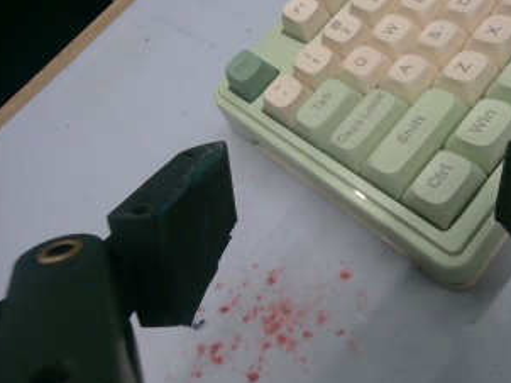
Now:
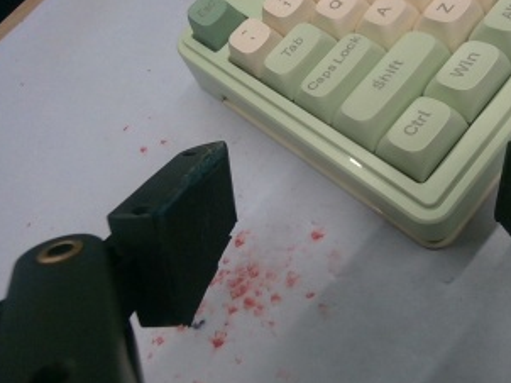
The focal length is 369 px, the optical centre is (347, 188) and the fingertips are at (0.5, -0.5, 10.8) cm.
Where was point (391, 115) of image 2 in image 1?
[415, 167]
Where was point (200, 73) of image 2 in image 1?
[234, 121]
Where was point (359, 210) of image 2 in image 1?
[385, 253]
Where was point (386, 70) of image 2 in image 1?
[410, 125]
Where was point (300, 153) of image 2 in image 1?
[328, 197]
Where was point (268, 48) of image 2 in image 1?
[299, 102]
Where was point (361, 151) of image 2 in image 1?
[387, 199]
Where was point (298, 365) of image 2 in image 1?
out of view
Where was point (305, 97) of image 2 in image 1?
[334, 148]
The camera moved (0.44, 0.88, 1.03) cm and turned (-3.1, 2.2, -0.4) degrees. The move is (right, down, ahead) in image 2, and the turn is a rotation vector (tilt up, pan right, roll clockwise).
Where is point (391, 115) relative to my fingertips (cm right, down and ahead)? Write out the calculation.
Same point in image 1: (415, 167)
Lens distortion: small
Corrected for the turn = (415, 167) rotated by (3.1, -2.2, 0.4) degrees = (401, 148)
Shift in y = 148 − 115 = 33 px
Pixels from centre = 148 − 188 = -40 px
Depth = (focal length × move down − pixels from centre × move ahead) / shift = (369 × 0.88 − (-40) × 1.03) / 33 = (324.72 − (-41.2)) / 33 = 365.92 / 33 = 11.1 cm
Right of the camera = (x − centre x) × depth / focal length = (391 − 347) × 11.1 / 369 = 1.3 cm
Down from the camera = (y − centre y) × depth / focal length = (115 − 188) × 11.1 / 369 = -2.2 cm
Offset = (right, down, depth) − fingertips = (1.3, -2.2, 11.1) − (0.5, -0.5, 10.8) = (0.8, -1.7, 0.3) cm
Between the fingers? maybe
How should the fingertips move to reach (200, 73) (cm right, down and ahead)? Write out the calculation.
Same point in image 1: (234, 121)
Lens distortion: small
Corrected for the turn = (234, 121) rotated by (3.1, -2.2, 0.4) degrees = (217, 98)
Shift in y = 98 − 73 = 25 px
Pixels from centre = 98 − 188 = -90 px
Depth = (focal length × move down − pixels from centre × move ahead) / shift = (369 × 0.88 − (-90) × 1.03) / 25 = (324.72 − (-92.7)) / 25 = 417.42 / 25 = 16.7 cm
Right of the camera = (x − centre x) × depth / focal length = (200 − 347) × 16.7 / 369 = -6.7 cm
Down from the camera = (y − centre y) × depth / focal length = (73 − 188) × 16.7 / 369 = -5.2 cm
Offset = (right, down, depth) − fingertips = (-6.7, -5.2, 16.7) − (0.5, -0.5, 10.8) = (-7.2, -4.7, 5.9) cm
Between the fingers? no
